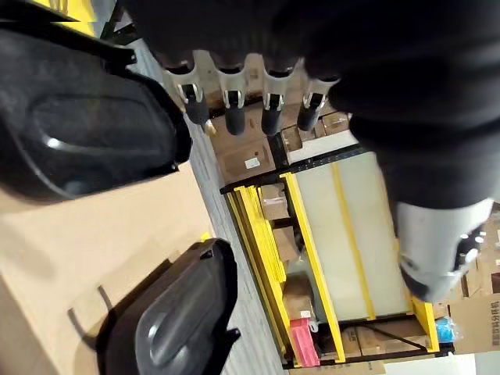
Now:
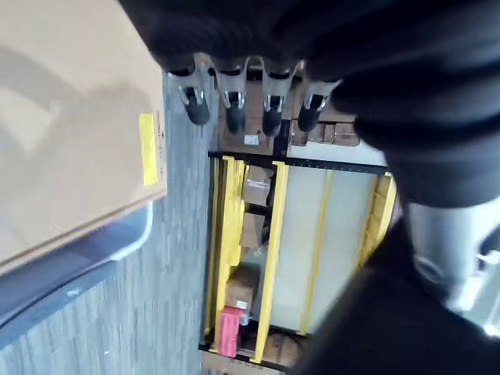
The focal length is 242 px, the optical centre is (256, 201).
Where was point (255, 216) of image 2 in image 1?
[283, 229]
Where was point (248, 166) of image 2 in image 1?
[260, 188]
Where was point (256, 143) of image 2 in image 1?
[257, 164]
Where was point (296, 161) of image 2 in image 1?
[300, 165]
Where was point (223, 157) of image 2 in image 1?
[234, 189]
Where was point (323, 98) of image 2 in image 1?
on the gripper
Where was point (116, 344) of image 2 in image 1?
out of view
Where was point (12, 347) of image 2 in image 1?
out of view
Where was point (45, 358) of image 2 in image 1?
out of view
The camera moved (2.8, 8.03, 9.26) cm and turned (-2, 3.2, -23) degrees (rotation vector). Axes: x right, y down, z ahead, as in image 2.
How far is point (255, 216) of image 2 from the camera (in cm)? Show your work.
In image 1: (283, 229)
Lens distortion: small
Without the rotation = (283, 229) rotated by (2, -3.2, 23) degrees = (258, 226)
Shift in y = 226 - 216 = 10 px
Pixels from centre = 226 - 201 = 25 px
Depth = (focal length * move down - pixels from centre * move ahead) / shift = (242 * 8.03 - 25 * 9.26) / 10 = (1943.26 - 231.5) / 10 = 1711.76 / 10 = 171.2 cm
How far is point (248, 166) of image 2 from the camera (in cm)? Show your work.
In image 1: (260, 188)
Lens distortion: small
Without the rotation = (260, 188) rotated by (2, -3.2, 23) degrees = (253, 180)
Shift in y = 180 - 166 = 14 px
Pixels from centre = 180 - 201 = -21 px
Depth = (focal length * move down - pixels from centre * move ahead) / shift = (242 * 8.03 - (-21) * 9.26) / 14 = (1943.26 - (-194.46)) / 14 = 2137.72 / 14 = 152.7 cm
